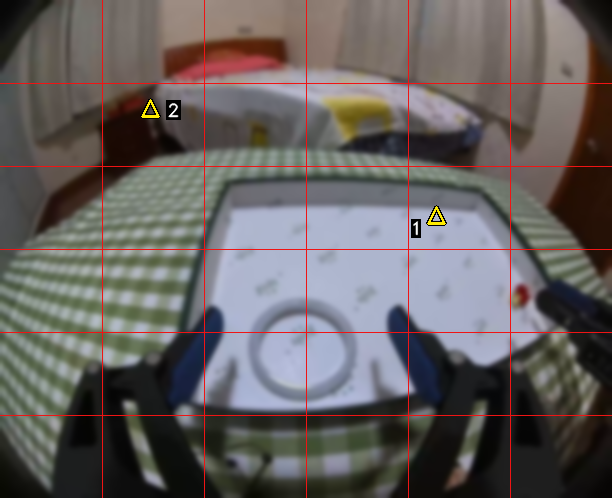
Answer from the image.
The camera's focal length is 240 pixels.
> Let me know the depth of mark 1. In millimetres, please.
Mark 1 is at a depth of 256 millimeters.
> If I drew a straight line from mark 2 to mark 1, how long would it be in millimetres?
The actual distance between mark 2 and mark 1 is close to 2329 millimeters.
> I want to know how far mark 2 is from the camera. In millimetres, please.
The depth at mark 2 is 1504 millimeters.
